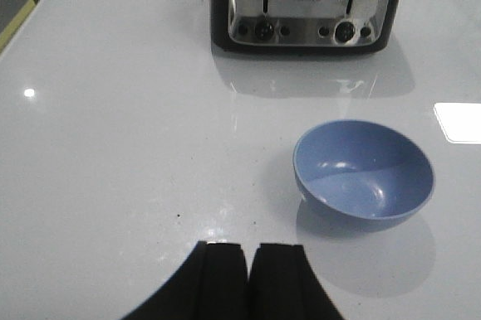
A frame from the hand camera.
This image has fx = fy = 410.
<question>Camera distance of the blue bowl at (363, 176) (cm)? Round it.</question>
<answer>Around 45 cm</answer>
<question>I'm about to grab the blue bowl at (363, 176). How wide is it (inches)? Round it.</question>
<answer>Around 5 in</answer>
